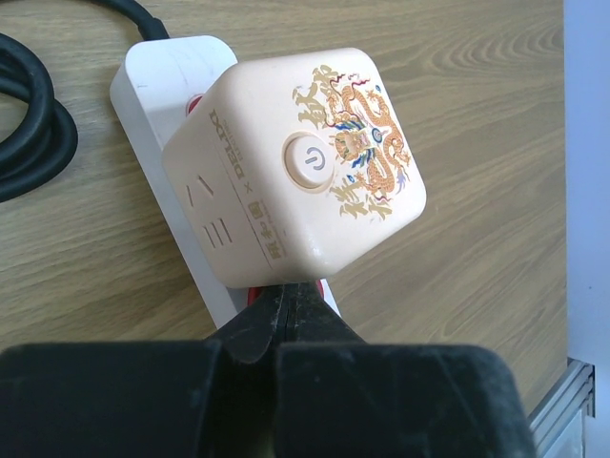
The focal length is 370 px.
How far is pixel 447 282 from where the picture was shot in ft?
0.897

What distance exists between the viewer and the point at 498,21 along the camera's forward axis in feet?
0.853

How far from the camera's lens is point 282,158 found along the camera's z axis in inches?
3.20

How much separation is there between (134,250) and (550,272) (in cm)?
38.8

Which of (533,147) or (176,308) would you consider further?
(533,147)

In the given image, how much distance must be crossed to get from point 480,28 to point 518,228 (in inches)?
6.54

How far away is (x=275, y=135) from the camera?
0.266 ft

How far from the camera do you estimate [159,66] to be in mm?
122

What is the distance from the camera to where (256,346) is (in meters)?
0.074

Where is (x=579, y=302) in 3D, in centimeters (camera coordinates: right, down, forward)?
(34.6, 8.7, 46.8)

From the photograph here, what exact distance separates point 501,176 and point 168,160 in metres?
0.271

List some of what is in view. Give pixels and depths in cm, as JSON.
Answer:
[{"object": "cream cube adapter", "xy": [295, 162], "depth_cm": 8.1}, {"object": "long beige power strip", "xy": [167, 78], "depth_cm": 12.3}]

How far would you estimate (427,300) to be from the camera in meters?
0.263

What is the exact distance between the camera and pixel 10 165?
118 millimetres

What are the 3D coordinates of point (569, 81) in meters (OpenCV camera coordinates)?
(0.254, -0.148, 0.358)

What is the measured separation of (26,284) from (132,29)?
0.326ft

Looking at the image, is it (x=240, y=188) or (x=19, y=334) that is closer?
(x=240, y=188)

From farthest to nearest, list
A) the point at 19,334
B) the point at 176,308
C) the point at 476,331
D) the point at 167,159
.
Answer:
the point at 476,331, the point at 176,308, the point at 19,334, the point at 167,159
